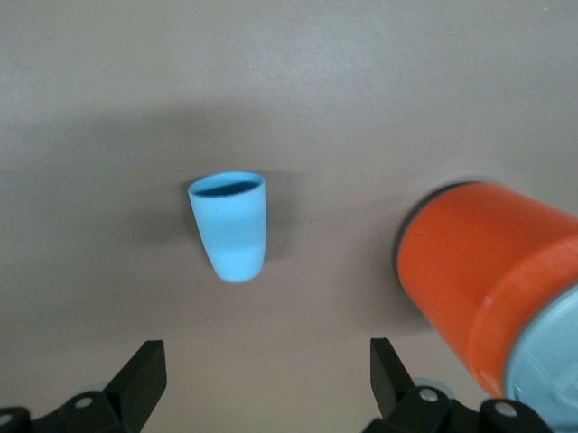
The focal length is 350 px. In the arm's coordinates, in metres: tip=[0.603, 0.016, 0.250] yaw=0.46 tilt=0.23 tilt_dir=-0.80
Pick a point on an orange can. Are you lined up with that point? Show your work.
Orange can: at (488, 271)
Where the gripper would land: (264, 211)
Error right in the picture ~ 0.187 m
Error up in the picture ~ -0.032 m
Picture right, in the arm's axes = (cos(yaw), sin(yaw)) = (cos(0.46), sin(0.46)) = (0.896, 0.444)
Picture up, in the arm's axes = (-sin(yaw), cos(yaw)) = (-0.444, 0.896)
Move = error right * picture right + error up * picture up = 0.187 * (0.896, 0.444) + (-0.032) * (-0.444, 0.896) = (0.182, 0.054) m
Target = tip + move = (0.603, 0.016) + (0.182, 0.054) = (0.785, 0.070) m
Length of the move = sqrt(0.182**2 + 0.054**2) = 0.190 m
Lined up (within 0.02 m)? 0.190 >= 0.02, so no
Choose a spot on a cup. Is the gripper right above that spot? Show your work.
Cup: at (230, 226)
Where the gripper would land: (264, 211)
Error right in the picture ~ -0.033 m
Error up in the picture ~ -0.010 m
Picture right, in the arm's axes = (cos(yaw), sin(yaw)) = (cos(0.46), sin(0.46)) = (0.896, 0.444)
Picture up, in the arm's axes = (-sin(yaw), cos(yaw)) = (-0.444, 0.896)
Move = error right * picture right + error up * picture up = -0.033 * (0.896, 0.444) + (-0.010) * (-0.444, 0.896) = (-0.025, -0.024) m
Target = tip + move = (0.603, 0.016) + (-0.025, -0.024) = (0.578, -0.008) m
Length of the move = sqrt((-0.025)**2 + (-0.024)**2) = 0.035 m
Lined up (within 0.02 m)? 0.035 >= 0.02, so no
